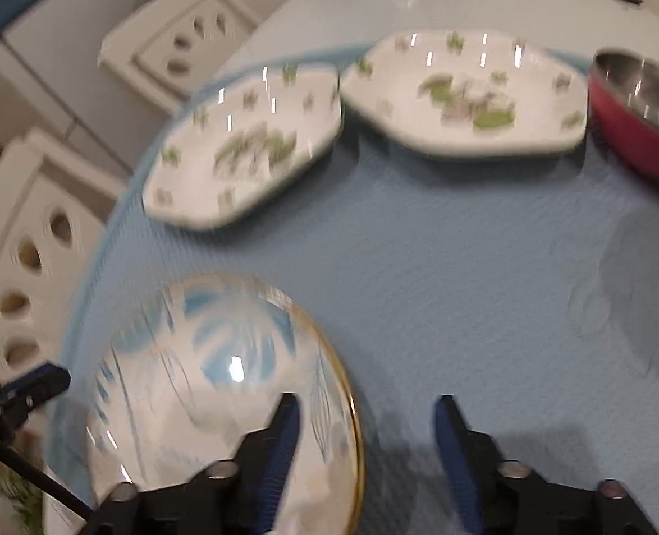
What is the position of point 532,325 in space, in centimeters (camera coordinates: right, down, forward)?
(10.6, 2.8, 15.7)

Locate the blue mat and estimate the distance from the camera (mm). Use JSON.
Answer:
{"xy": [471, 282], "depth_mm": 178}

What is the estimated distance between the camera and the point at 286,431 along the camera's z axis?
0.305 feet

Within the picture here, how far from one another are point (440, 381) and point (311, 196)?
153 mm

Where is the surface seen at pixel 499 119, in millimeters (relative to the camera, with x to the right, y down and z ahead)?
(123, -116, 221)

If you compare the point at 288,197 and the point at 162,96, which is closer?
the point at 288,197

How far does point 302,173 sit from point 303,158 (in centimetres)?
4.3

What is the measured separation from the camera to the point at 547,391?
0.455ft

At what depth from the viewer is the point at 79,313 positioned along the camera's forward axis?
0.284 m

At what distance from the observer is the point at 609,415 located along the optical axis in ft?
0.393

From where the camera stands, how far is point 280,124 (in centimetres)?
29.1

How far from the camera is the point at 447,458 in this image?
3.43 inches

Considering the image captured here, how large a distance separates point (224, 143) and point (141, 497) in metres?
0.305

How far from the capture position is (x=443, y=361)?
16.4cm

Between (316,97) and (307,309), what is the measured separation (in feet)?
0.632

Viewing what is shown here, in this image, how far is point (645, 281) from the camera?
0.465 ft

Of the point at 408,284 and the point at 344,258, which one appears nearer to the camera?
the point at 408,284

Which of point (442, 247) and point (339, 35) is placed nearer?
point (442, 247)
